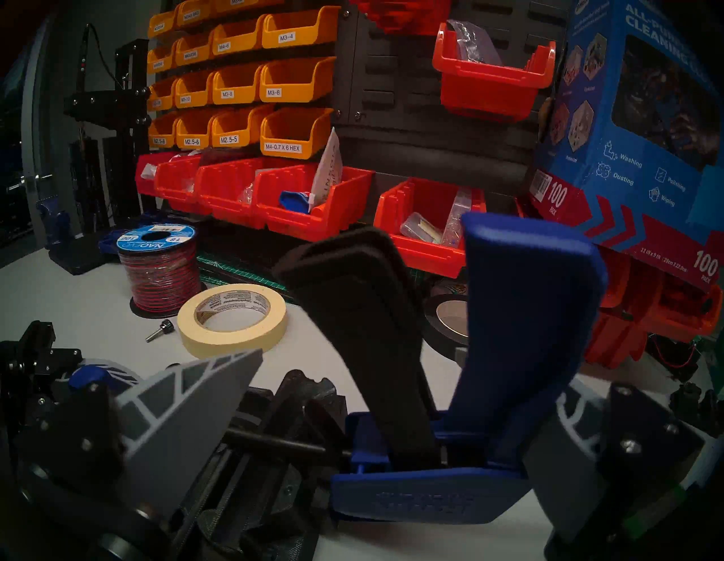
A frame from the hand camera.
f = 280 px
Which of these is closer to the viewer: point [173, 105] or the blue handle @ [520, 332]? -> The nearer one is the blue handle @ [520, 332].
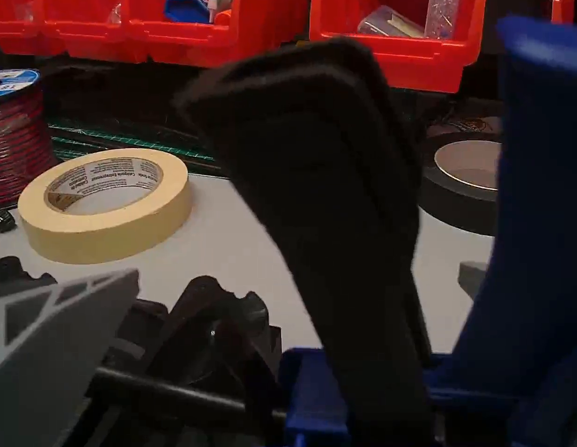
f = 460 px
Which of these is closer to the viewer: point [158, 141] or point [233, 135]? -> The nearer one is point [233, 135].
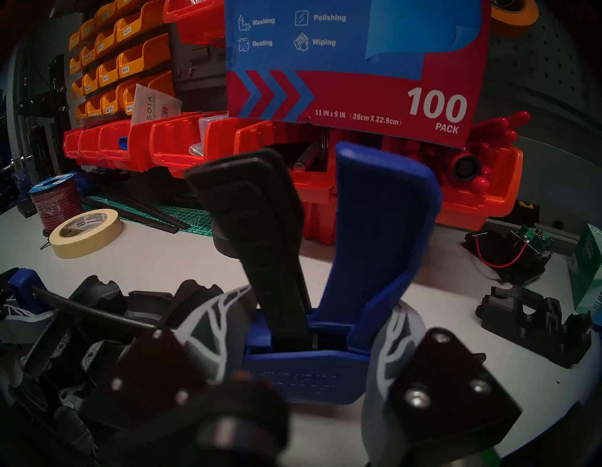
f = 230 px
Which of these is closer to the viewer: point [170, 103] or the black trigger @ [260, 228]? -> The nearer one is the black trigger @ [260, 228].
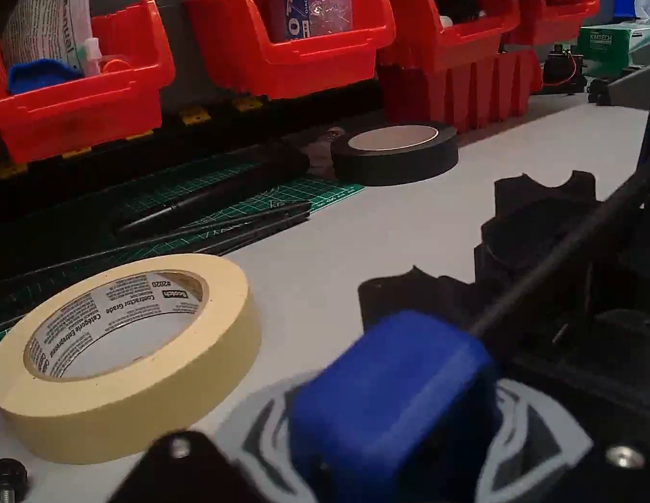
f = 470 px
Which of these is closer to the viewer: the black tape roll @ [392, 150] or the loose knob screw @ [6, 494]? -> The nearer one is the loose knob screw.
